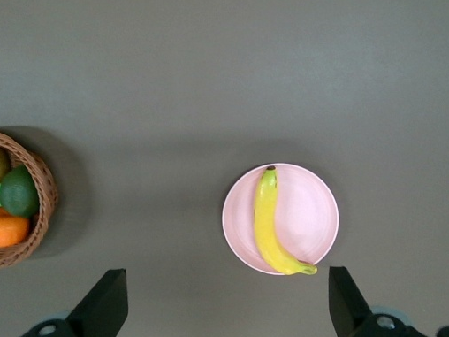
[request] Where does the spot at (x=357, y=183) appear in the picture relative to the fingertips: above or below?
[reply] Above.
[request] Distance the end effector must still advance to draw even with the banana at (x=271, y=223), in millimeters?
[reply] ~399 millimeters.
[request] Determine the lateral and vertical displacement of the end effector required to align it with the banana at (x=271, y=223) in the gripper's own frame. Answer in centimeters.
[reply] Right: 5.0 centimeters, down: 11.1 centimeters.
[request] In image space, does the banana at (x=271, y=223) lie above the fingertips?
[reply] Yes.
